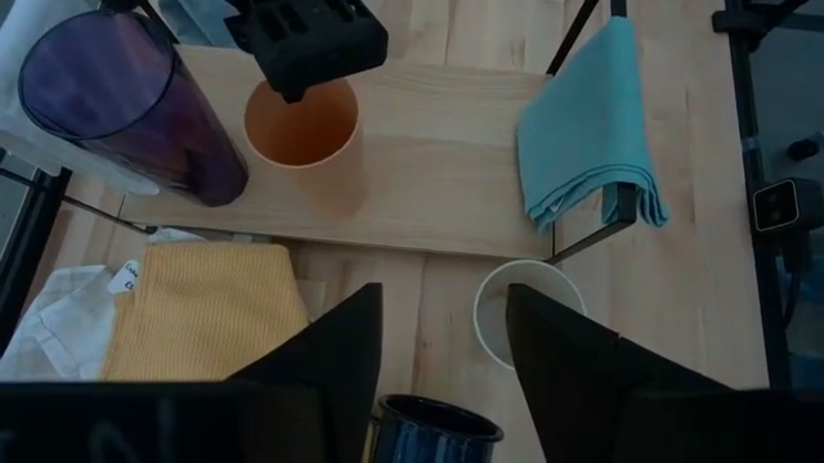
left or right for the purple tumbler
left

Where's the orange cup relative to the claw, left or right?
left

how far forward along the tool axis is the orange cup relative to the finger tips
(in cm)
23.2

camera to the purple tumbler distance pls
(in cm)
28.9

As seen by the hand camera, should the hand move up or down to line up on the purple tumbler?
up

